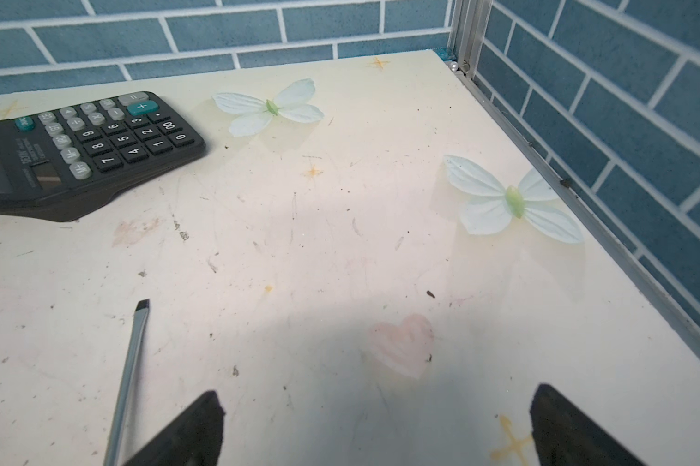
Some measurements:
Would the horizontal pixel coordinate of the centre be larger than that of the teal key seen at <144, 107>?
Yes
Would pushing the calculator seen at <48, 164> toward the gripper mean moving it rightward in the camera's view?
Yes
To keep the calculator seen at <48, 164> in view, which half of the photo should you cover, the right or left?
Right
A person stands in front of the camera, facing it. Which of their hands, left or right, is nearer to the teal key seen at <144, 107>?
Right
